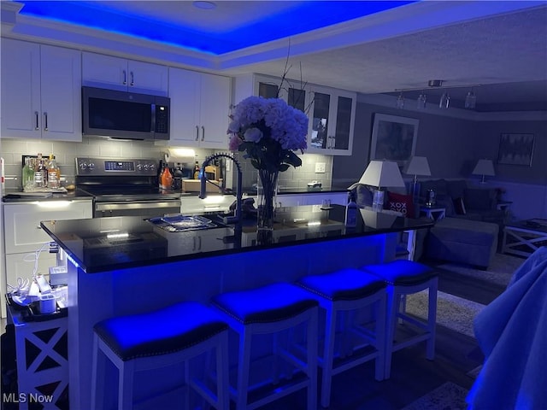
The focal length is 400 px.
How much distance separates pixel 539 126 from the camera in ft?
24.1

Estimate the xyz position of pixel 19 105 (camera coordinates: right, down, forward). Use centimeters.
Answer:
(-209, -82, 330)

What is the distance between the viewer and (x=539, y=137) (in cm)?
736

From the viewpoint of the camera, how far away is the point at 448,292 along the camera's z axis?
165 inches

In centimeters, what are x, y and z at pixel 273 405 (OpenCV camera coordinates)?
(0, 110, 220)

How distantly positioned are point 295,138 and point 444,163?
6.54m

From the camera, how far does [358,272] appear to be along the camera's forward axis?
2.40 m

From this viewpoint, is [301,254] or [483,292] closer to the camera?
[301,254]

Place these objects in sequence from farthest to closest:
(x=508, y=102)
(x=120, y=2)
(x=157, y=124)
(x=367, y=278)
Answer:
1. (x=508, y=102)
2. (x=157, y=124)
3. (x=120, y=2)
4. (x=367, y=278)

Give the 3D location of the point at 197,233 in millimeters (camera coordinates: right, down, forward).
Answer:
(-396, 150, 2104)

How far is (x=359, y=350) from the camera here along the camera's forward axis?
2.76 m

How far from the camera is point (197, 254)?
1.72 metres

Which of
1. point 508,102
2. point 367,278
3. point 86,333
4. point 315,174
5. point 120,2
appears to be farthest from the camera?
point 508,102

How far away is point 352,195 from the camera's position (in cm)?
258

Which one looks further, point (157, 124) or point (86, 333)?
point (157, 124)

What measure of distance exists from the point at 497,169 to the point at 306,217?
681 cm

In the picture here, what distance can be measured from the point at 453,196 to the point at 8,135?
6665mm

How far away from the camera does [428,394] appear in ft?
7.79

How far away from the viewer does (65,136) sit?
140 inches

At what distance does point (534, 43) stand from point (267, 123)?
6.29ft

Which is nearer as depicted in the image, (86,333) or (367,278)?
(86,333)

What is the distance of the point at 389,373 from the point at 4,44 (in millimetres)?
3742

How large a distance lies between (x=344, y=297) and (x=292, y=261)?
1.32 ft
